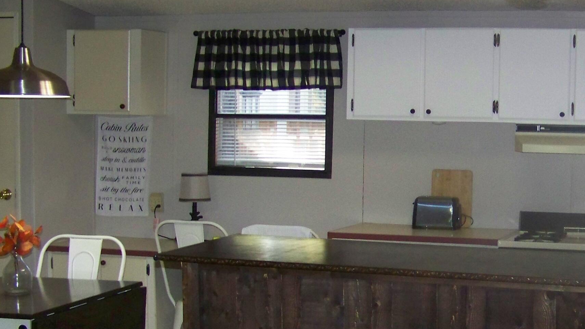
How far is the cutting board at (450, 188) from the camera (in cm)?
612.7
